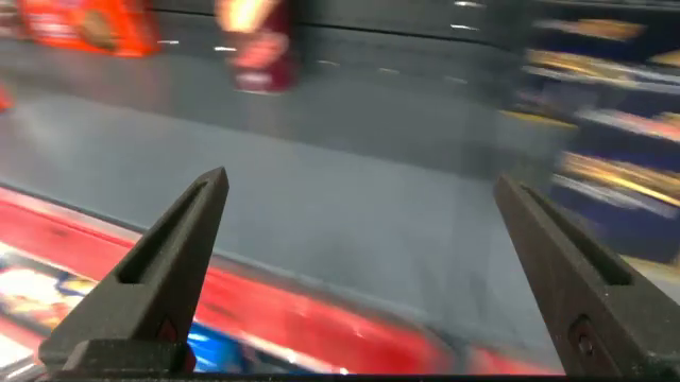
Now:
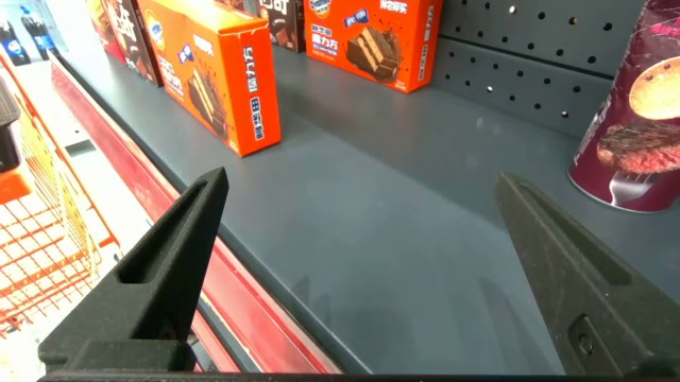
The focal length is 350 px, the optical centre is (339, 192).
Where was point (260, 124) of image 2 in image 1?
out of view
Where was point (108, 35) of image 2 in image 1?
out of view
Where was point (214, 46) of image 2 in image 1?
out of view
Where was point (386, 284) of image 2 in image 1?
[61, 184]
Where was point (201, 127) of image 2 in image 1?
out of view
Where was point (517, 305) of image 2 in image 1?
[172, 169]
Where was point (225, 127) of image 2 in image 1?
out of view
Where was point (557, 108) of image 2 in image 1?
hidden
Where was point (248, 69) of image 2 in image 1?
out of view
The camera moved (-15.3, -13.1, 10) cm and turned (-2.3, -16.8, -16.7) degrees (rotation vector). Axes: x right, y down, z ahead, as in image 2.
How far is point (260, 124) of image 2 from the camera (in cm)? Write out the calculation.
Same point in image 1: out of view, so can't triangulate
Depth by eye ≈ 31.0 cm
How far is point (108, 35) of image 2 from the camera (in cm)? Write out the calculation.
Same point in image 1: out of view, so can't triangulate
Depth by eye ≈ 46.6 cm
